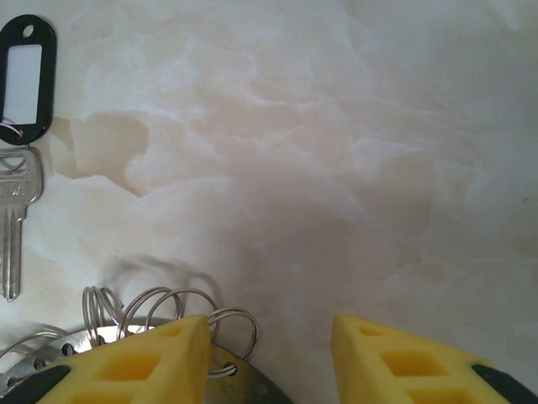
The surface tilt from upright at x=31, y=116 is 88°.
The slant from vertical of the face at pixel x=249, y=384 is 88°.
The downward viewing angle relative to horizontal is 83°.
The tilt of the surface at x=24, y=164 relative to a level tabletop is 1°.
